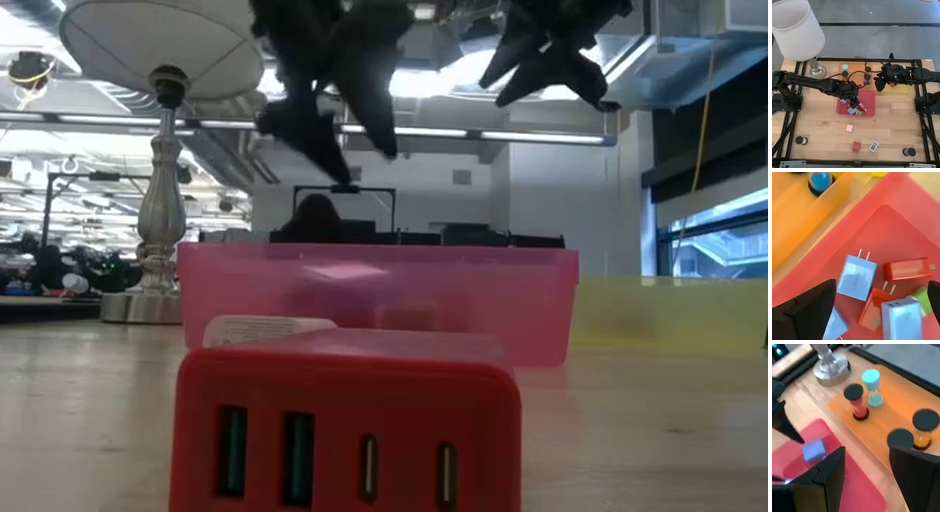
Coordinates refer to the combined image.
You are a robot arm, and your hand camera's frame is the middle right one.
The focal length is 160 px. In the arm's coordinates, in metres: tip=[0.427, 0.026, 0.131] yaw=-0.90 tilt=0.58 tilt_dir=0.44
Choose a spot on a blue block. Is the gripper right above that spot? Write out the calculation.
Blue block: pixel (857, 277)
Spot straight below the gripper: (863, 289)
Gap right in the picture ≈ -0.008 m
Gap up in the picture ≈ 0.017 m
Picture right, in the arm's axes = (cos(yaw), sin(yaw)) = (cos(-0.90), sin(-0.90)) = (0.622, -0.783)
Picture up, in the arm's axes = (-sin(yaw), cos(yaw)) = (0.783, 0.622)
Move = gap right × picture right + gap up × picture up = -0.008 × (0.622, -0.783) + 0.017 × (0.783, 0.622) = (0.008, 0.017) m
Target = tip + move = (0.427, 0.026) + (0.008, 0.017) = (0.435, 0.043) m
Length of the move = √(0.008² + 0.017²) = 0.019 m
Lined up (within 0.02 m)? 0.019 < 0.02, so yes
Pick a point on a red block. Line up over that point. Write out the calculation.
Red block: pixel (872, 308)
Spot straight below the gripper: (863, 289)
Gap right in the picture ≈ 0.013 m
Gap up in the picture ≈ -0.026 m
Picture right, in the arm's axes = (cos(yaw), sin(yaw)) = (cos(-0.90), sin(-0.90)) = (0.622, -0.783)
Picture up, in the arm's axes = (-sin(yaw), cos(yaw)) = (0.783, 0.622)
Move = gap right × picture right + gap up × picture up = 0.013 × (0.622, -0.783) + (-0.026) × (0.783, 0.622) = (-0.012, -0.026) m
Target = tip + move = (0.427, 0.026) + (-0.012, -0.026) = (0.415, 0.000) m
Length of the move = √((-0.012)² + (-0.026)²) = 0.029 m
Lined up to begin with (within 0.02 m)? 0.029 ≥ 0.02, so no
